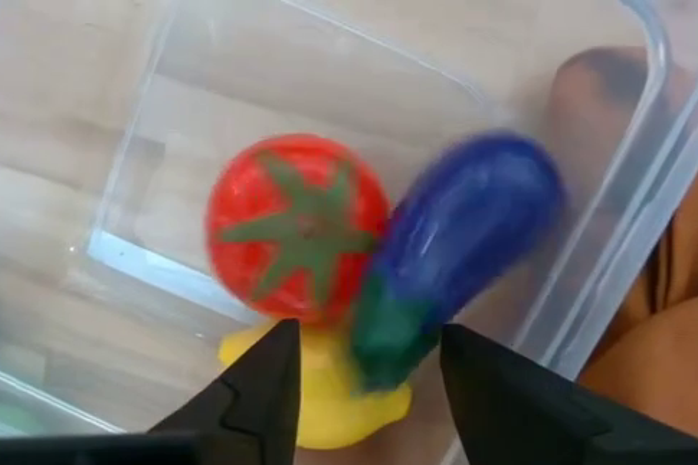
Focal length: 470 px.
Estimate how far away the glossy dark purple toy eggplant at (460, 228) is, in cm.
12.0
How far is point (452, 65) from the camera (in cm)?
15.7
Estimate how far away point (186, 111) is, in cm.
16.7
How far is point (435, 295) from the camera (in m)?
0.114
